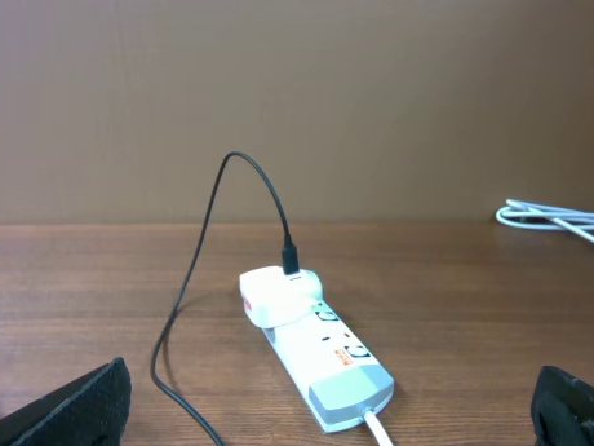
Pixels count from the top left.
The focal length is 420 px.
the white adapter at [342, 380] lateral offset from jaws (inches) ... right: 0.3
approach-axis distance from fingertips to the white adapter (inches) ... 6.7
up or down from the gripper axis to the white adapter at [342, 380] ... down
